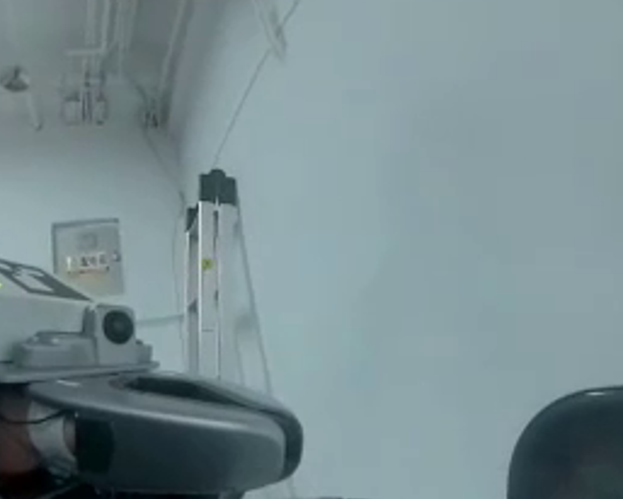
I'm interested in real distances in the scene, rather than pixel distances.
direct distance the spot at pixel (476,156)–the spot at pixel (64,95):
2.87 m
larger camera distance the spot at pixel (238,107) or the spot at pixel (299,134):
the spot at pixel (238,107)
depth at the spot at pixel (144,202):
2.45 m
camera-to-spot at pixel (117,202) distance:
2.37 m
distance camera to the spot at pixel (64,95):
2.36 m
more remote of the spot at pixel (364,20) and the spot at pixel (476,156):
the spot at pixel (364,20)
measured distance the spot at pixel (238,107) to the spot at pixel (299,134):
0.56 m
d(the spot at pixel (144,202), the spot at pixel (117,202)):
0.18 m
